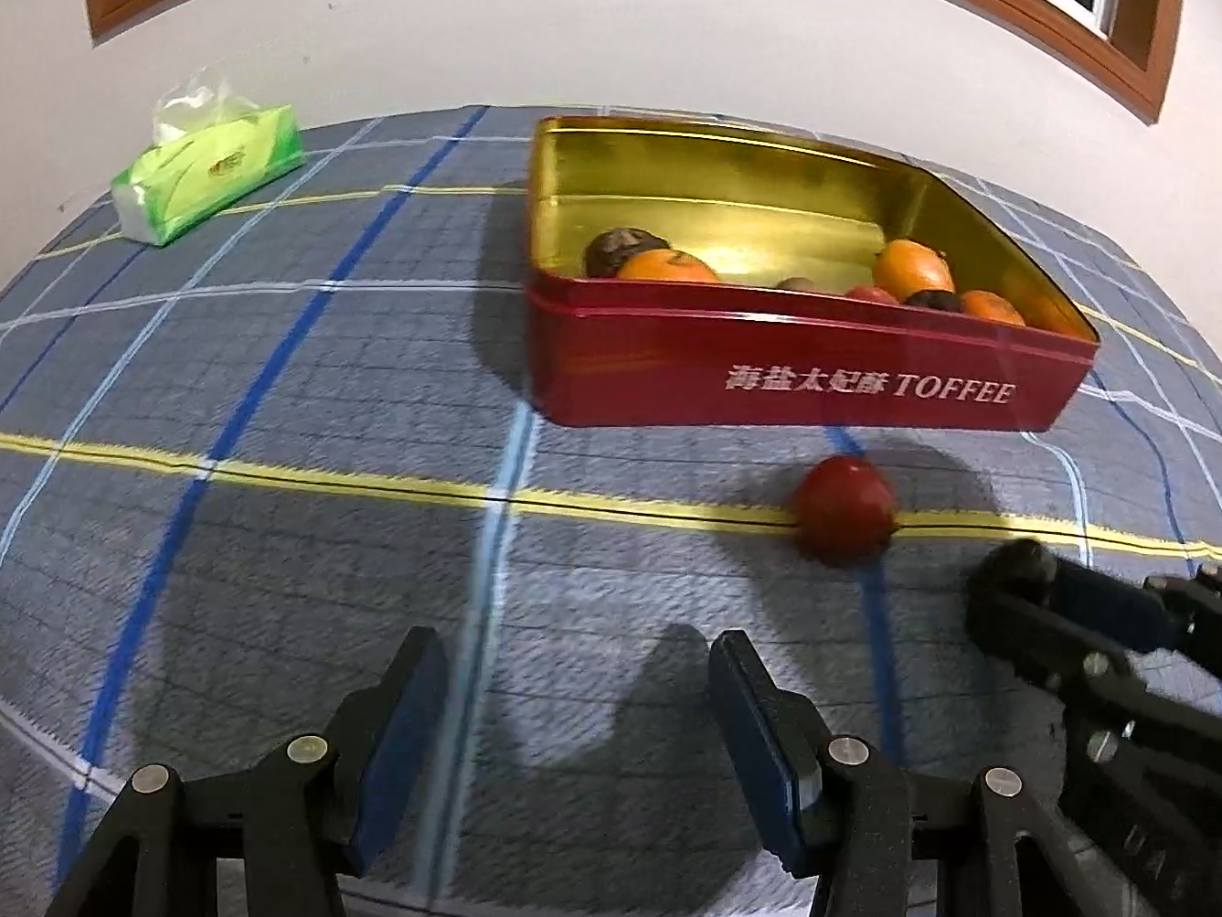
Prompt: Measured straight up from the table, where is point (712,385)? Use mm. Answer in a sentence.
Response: Measured up from the table, point (712,385) is at 18mm.

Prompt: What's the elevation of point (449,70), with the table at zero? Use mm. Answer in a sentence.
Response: Point (449,70) is 18mm above the table.

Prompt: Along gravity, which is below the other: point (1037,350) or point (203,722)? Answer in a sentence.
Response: The one that's lower is point (203,722).

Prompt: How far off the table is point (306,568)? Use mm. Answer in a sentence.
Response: Measured up from the table, point (306,568) is at 0mm.

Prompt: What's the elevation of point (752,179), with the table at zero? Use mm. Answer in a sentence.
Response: Relative to the table, the height of point (752,179) is 19mm.

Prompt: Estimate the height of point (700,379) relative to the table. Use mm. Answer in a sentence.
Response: Relative to the table, the height of point (700,379) is 19mm.

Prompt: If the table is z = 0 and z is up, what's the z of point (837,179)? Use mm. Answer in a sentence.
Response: Point (837,179) is 28mm above the table.

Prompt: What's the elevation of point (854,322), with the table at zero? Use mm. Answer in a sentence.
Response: Measured up from the table, point (854,322) is at 43mm.

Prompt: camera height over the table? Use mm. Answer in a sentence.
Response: The camera is 127mm above the table.

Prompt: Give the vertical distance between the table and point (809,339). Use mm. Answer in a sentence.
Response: Relative to the table, the height of point (809,339) is 36mm.

